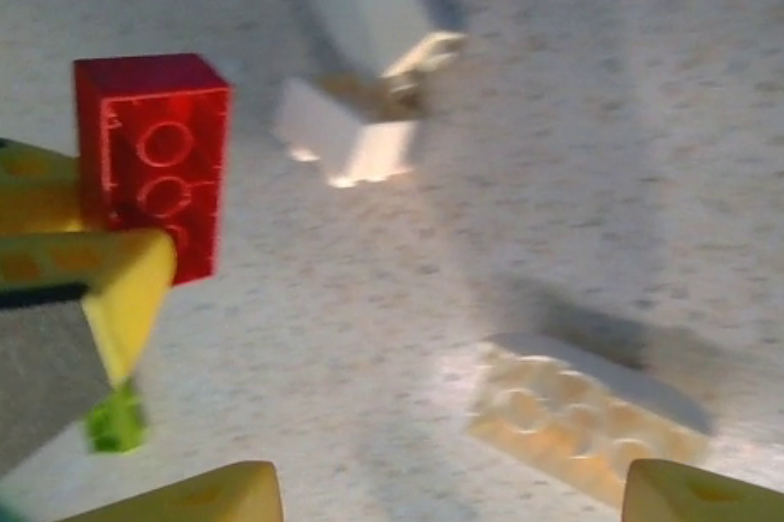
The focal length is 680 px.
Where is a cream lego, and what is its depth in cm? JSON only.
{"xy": [585, 416], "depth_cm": 17.9}
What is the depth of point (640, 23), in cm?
17.2
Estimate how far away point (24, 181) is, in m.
0.172
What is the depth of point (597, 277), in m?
0.191
